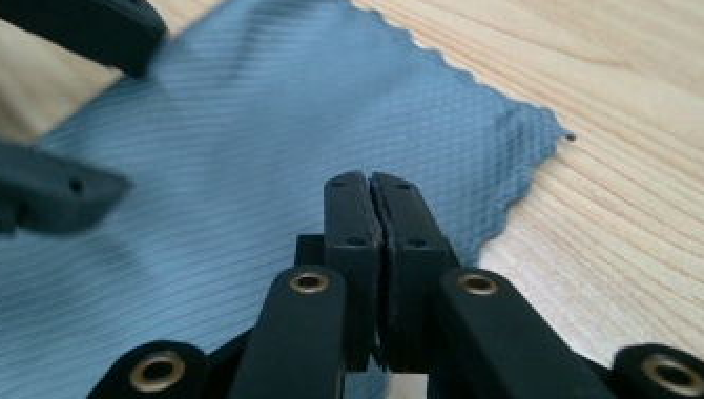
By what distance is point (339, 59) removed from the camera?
0.510ft

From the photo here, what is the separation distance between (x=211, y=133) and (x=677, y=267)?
0.136 meters

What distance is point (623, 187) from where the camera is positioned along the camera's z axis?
134 mm

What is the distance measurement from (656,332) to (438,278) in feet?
0.247

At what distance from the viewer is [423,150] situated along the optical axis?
5.45 inches

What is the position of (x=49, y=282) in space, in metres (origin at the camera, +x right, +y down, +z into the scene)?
(-0.078, 0.021, 0.113)

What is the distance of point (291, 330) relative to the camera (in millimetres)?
59

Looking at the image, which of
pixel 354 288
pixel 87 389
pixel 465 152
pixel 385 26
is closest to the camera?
pixel 354 288

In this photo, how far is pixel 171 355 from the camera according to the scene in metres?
0.059

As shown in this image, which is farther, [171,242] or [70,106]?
[70,106]

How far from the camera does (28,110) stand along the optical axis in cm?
14.3

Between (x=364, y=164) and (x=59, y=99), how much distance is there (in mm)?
104

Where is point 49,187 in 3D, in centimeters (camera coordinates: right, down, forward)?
(-6.0, -0.2, 8.6)

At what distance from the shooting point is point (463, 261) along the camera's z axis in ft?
0.396

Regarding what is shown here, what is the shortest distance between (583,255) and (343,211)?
74 millimetres

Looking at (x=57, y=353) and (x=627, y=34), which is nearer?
(x=57, y=353)

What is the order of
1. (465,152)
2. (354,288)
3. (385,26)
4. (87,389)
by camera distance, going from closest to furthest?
(354,288)
(87,389)
(465,152)
(385,26)

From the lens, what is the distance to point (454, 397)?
2.68 inches

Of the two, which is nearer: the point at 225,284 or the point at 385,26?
the point at 225,284

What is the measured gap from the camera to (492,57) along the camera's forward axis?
0.158m

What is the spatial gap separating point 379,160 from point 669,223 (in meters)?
0.082

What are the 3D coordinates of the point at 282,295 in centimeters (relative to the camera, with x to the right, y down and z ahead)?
(-1.0, 1.4, 6.6)

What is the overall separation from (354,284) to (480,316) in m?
0.022
